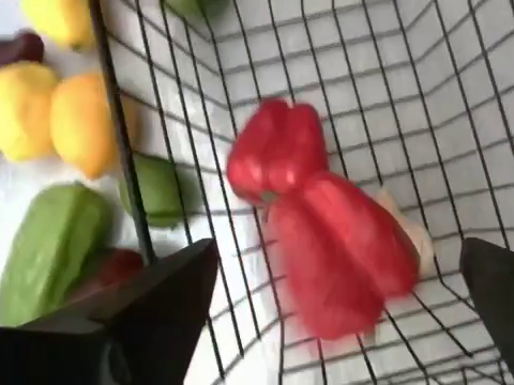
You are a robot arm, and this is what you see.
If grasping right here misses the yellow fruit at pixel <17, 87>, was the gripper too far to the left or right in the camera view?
Right
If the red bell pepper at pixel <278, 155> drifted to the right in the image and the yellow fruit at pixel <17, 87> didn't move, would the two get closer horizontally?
No
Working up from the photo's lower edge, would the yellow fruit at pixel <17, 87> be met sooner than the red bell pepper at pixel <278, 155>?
No
